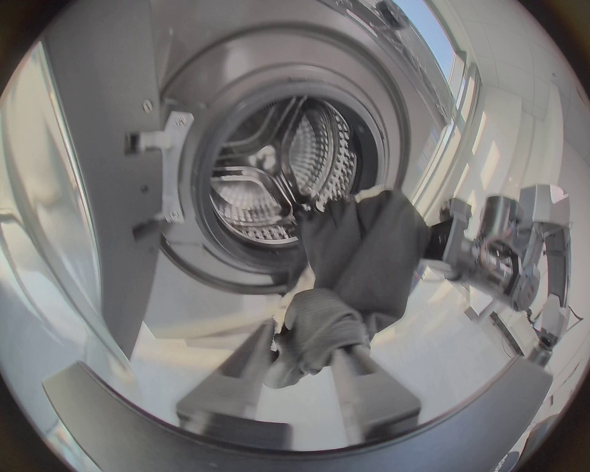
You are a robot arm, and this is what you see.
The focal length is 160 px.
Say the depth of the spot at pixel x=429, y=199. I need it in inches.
Around 63.2 in.

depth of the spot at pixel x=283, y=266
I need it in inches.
Around 12.2 in.

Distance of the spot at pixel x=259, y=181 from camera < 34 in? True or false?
True.

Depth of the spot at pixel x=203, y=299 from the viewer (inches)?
Around 10.7 in.

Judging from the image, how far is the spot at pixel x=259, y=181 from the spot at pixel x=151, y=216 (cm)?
Around 39.8 cm.

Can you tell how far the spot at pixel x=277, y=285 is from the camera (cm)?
Around 34.7 cm.

